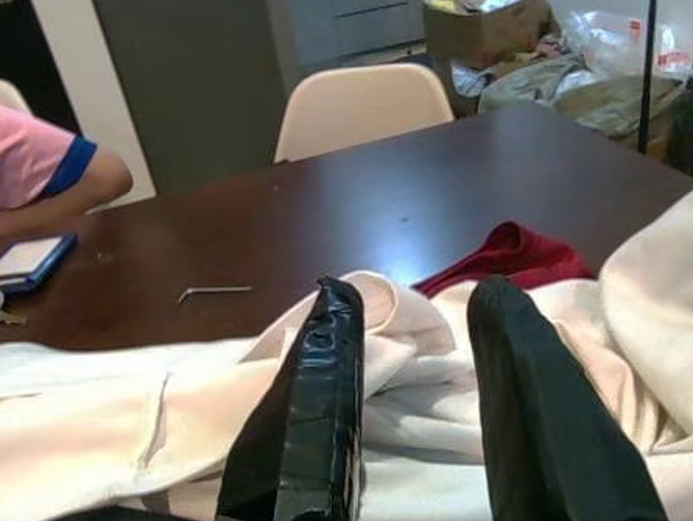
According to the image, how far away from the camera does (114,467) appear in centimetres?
17.0

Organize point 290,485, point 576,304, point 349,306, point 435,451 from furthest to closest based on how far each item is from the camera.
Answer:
point 576,304 > point 435,451 > point 349,306 > point 290,485

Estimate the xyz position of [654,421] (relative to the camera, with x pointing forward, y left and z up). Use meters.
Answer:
(0.214, -0.104, -0.054)

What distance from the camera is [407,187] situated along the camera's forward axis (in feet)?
1.941

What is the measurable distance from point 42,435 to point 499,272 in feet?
0.863

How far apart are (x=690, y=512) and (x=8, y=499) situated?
0.576 ft

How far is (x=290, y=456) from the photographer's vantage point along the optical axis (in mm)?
67

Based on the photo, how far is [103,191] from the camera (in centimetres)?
76.4

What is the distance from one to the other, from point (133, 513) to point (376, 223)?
38.7 cm

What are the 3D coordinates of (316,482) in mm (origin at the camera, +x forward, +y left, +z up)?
(65, 3, -23)

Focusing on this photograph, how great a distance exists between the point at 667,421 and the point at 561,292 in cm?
10.0

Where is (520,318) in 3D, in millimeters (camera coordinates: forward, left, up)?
(85, -24, -8)

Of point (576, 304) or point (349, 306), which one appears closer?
point (349, 306)

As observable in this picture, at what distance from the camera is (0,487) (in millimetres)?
167

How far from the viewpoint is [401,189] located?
590mm

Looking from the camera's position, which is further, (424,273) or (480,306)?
(424,273)

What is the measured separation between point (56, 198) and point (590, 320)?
0.659 meters

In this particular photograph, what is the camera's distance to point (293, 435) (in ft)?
0.226

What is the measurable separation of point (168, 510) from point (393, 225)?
15.26 inches

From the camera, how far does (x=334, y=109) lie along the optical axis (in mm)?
855

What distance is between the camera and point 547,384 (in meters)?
0.074

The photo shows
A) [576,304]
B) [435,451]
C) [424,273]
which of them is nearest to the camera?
[435,451]

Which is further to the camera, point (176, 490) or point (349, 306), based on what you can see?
point (176, 490)
